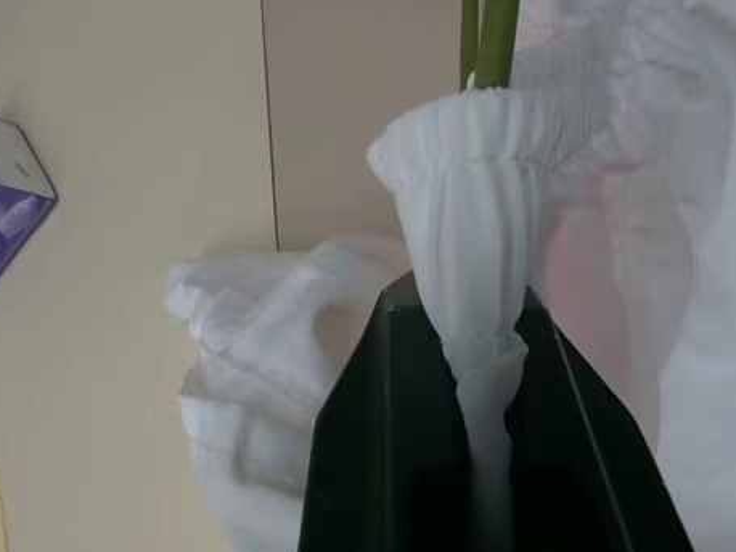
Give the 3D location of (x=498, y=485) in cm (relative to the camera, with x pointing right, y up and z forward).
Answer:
(1.3, -2.1, 6.3)

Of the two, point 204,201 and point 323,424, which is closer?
point 323,424

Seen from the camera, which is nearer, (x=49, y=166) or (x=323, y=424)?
(x=323, y=424)

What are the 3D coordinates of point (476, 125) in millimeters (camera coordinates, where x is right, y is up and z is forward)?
(11, 15, 62)

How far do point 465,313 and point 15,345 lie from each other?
43.6 centimetres

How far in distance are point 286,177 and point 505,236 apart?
0.933ft

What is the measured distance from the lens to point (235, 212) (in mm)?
351

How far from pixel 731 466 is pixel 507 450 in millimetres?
179

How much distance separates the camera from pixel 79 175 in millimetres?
426

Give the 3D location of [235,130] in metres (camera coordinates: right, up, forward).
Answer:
(-0.075, 0.083, 0.362)

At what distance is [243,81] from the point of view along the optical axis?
36.5cm

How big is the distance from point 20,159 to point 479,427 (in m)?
0.457

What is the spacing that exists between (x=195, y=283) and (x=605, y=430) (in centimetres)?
28.8

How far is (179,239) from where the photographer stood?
1.212 feet

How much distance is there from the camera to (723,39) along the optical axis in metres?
0.216

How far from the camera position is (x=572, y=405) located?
63 millimetres

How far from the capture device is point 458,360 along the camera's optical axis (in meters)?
0.065

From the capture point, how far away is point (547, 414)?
62mm

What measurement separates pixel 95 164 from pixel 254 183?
0.140m

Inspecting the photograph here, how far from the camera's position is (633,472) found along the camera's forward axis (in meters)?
0.060
